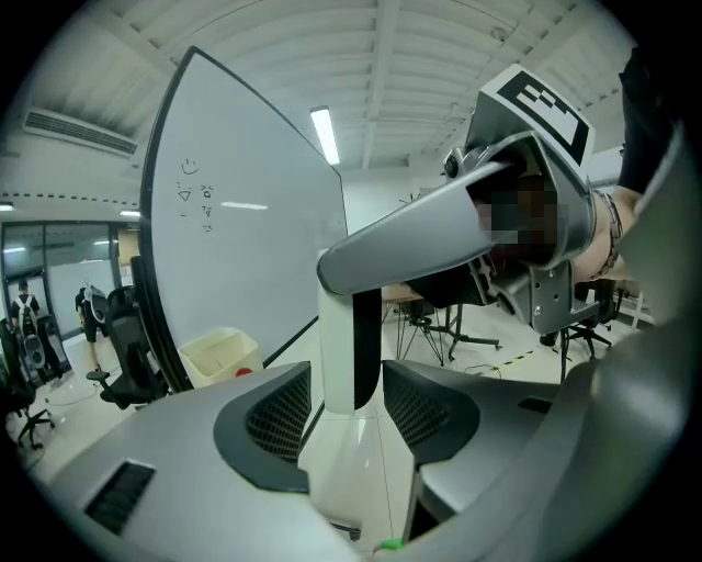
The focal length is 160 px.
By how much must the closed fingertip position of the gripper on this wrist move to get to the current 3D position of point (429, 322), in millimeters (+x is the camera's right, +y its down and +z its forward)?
(1118, 565, 2032)

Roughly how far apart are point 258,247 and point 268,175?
0.832ft

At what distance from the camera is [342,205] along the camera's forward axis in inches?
49.06

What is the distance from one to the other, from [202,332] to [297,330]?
347 millimetres

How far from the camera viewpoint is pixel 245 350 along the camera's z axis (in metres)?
0.288

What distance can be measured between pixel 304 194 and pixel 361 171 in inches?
126.85

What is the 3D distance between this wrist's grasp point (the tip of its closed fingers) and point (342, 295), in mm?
45

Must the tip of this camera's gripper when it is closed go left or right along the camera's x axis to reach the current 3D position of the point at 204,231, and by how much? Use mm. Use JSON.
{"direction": "left", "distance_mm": 306}

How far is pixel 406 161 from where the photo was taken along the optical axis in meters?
3.118

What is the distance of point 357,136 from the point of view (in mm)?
2249

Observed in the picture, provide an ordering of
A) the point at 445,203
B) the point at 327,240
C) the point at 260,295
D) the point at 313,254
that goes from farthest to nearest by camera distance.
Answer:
the point at 327,240 → the point at 313,254 → the point at 260,295 → the point at 445,203

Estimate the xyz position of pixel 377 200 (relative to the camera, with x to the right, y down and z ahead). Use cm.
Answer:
(61.0, -163.9, 327.0)

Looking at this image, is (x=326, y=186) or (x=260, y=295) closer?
(x=260, y=295)

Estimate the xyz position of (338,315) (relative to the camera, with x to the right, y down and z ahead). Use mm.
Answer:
(-7, 24, 103)

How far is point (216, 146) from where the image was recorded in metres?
0.268

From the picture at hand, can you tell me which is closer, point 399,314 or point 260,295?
point 260,295

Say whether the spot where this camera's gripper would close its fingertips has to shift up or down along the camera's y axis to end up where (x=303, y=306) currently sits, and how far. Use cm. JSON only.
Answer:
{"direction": "down", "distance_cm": 5.9}

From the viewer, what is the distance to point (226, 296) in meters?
0.319

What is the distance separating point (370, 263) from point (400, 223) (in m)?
0.026

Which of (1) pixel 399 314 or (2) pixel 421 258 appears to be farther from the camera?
(1) pixel 399 314

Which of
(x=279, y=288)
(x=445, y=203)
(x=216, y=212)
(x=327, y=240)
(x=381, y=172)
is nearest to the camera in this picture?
(x=445, y=203)

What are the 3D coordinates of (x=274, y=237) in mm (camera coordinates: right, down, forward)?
(-235, -129, 493)

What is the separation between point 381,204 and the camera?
3.276m

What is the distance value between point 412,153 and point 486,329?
3.555m

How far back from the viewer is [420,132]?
2.155 meters

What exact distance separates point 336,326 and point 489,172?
0.402ft

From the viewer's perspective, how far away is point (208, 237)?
282mm
